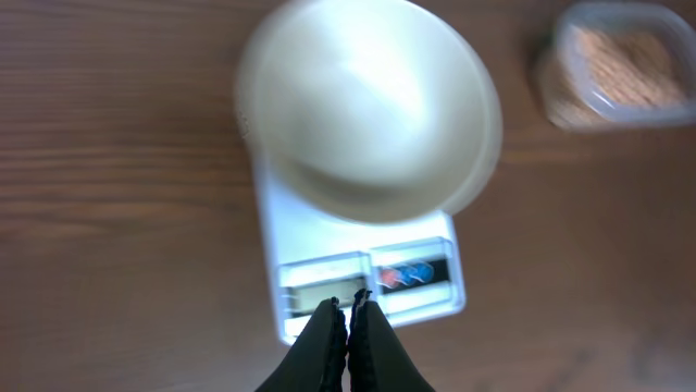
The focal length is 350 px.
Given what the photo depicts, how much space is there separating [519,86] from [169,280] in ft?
1.292

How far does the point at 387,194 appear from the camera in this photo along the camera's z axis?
27.6 cm

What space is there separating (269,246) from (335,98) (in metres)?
0.131

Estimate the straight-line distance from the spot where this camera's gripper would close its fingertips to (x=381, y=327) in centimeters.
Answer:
2.0

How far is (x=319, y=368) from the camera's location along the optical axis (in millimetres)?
61

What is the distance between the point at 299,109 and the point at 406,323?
198 mm

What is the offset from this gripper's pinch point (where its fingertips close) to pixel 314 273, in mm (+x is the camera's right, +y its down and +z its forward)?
(-27, 27, 179)

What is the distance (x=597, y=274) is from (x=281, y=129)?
338mm

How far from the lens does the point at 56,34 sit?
297mm

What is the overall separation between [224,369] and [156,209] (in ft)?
0.442

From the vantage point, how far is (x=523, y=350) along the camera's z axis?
0.316 m

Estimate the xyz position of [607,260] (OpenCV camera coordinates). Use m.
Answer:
(0.262, 0.066, 0.359)

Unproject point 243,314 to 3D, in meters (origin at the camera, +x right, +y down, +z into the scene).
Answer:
(-0.085, 0.092, 0.275)

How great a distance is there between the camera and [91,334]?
0.250 meters

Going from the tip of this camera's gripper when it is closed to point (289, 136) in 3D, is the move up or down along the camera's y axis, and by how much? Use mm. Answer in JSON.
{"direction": "up", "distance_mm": 79}

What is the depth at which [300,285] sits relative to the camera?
0.889 feet

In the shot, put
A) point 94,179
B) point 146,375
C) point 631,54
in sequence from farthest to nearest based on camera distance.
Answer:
point 631,54, point 94,179, point 146,375

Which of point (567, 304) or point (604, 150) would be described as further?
point (604, 150)

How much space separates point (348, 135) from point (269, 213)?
89 millimetres

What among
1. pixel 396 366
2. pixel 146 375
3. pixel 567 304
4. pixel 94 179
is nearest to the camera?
pixel 396 366

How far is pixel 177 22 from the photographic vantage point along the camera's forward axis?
0.322m

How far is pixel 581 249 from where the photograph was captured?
355mm

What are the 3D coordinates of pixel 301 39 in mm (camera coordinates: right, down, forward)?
(-36, -112, 252)

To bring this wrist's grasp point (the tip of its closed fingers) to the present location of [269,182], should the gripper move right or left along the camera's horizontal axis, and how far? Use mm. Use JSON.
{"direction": "left", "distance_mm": 65}

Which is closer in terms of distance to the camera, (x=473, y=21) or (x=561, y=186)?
(x=561, y=186)

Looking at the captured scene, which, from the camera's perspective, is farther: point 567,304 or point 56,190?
point 567,304

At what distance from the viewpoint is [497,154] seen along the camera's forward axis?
0.361 m
